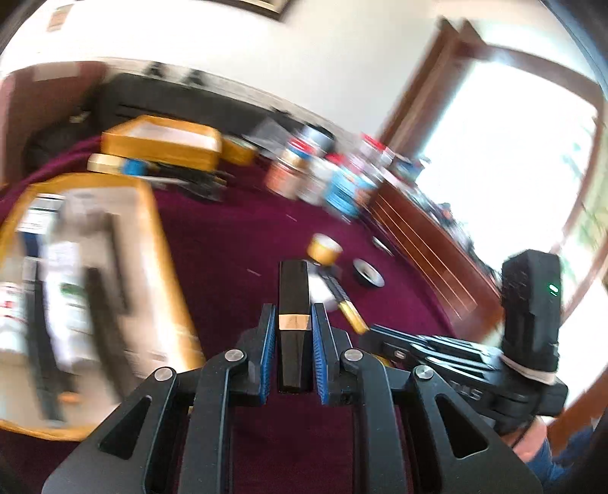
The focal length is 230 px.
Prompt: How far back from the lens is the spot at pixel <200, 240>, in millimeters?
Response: Approximately 304 mm.

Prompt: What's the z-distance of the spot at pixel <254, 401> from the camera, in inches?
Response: Approximately 3 in.

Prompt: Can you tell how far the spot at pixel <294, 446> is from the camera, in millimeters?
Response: Approximately 149 mm.

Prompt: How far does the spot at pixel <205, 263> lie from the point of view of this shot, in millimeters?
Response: Approximately 277 mm.

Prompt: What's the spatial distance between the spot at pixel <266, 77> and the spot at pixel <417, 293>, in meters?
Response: Approximately 1.69 m.

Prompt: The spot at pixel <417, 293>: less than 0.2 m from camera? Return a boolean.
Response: False

